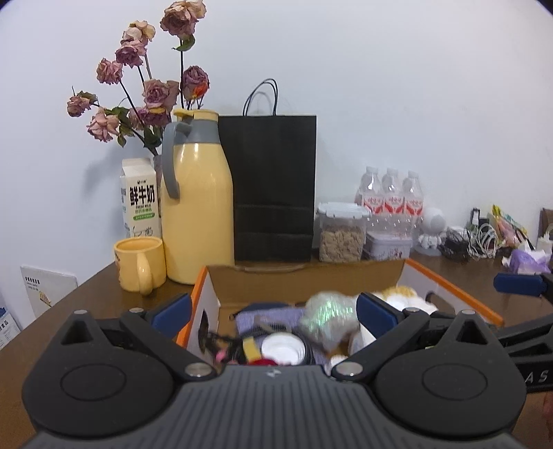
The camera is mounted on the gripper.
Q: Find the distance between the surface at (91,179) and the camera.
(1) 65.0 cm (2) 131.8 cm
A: 1
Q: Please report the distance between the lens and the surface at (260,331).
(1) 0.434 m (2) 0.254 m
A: 2
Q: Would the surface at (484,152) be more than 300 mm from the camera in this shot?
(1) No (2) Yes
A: 2
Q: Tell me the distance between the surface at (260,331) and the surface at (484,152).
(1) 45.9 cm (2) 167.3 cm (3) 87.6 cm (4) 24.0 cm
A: 3
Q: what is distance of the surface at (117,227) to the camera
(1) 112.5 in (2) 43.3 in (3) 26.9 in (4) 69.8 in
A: 3
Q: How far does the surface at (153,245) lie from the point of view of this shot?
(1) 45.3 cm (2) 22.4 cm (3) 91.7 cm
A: 1
